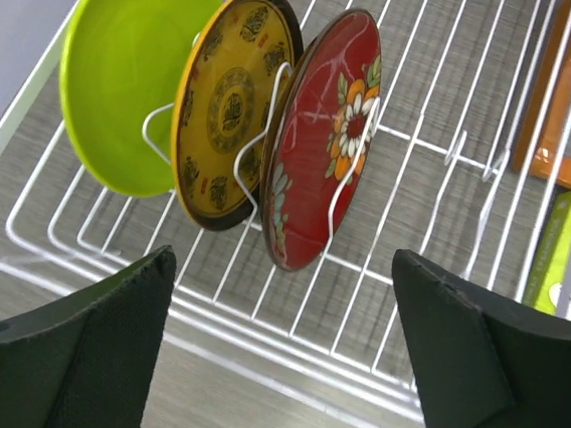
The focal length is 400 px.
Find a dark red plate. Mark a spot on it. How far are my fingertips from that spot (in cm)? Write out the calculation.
Where the fingertips would meet: at (287, 258), depth ≈ 14.9 cm
Dark red plate: at (337, 82), depth ≈ 22.5 cm
Forward = object depth - fingertip depth = 22.5 - 14.9 = 7.6 cm
Right of the fingertips ≈ 2.7 cm
Down from the fingertips ≈ -9.1 cm
Straight-line distance = sqrt(forward^2 + right^2 + down^2) = sqrt(7.6^2 + 2.7^2 + (-9.1)^2) = 12.2 cm
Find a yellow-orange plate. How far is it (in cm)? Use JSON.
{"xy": [251, 34], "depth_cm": 23.0}
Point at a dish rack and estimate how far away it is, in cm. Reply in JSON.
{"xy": [463, 29], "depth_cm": 34.7}
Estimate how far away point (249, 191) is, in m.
0.280
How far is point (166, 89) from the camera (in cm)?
25.1
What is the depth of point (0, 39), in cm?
32.4
